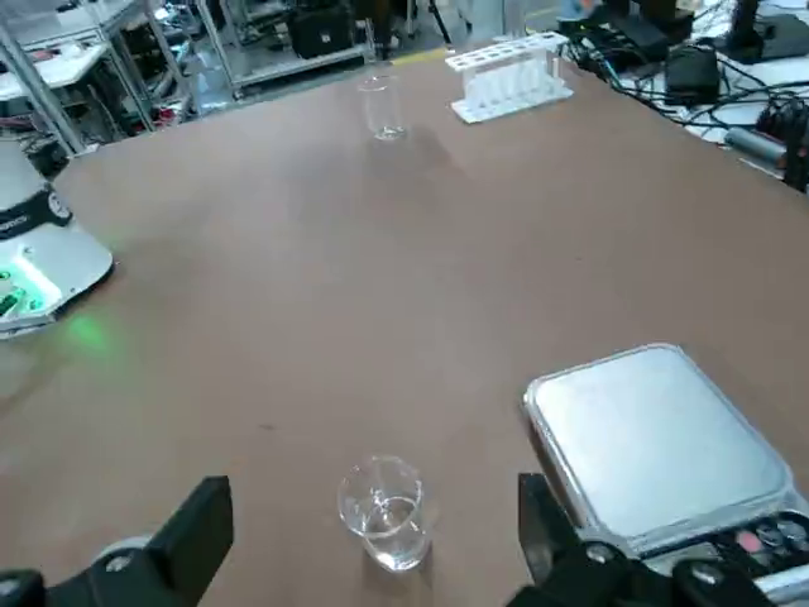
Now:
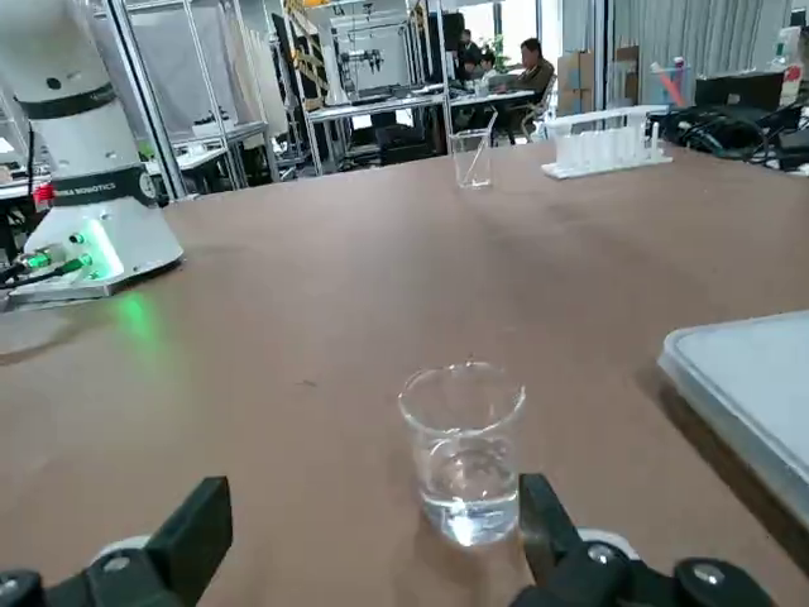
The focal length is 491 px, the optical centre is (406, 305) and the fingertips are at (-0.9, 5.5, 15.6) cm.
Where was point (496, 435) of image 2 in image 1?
[409, 499]
